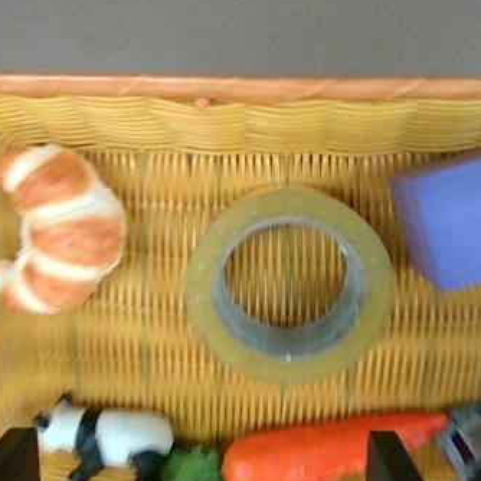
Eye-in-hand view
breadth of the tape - 0.112 meters.
